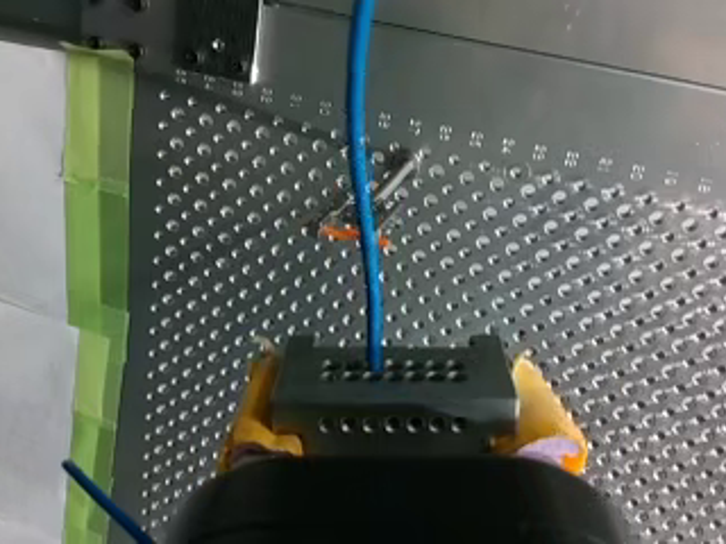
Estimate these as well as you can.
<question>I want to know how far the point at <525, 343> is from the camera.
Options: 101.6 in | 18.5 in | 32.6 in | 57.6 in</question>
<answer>18.5 in</answer>
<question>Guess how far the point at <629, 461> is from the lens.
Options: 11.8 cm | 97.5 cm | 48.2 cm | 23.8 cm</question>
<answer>48.2 cm</answer>
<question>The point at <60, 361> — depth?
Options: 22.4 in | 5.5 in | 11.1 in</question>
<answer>22.4 in</answer>
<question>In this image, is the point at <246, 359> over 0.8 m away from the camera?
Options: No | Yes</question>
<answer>No</answer>
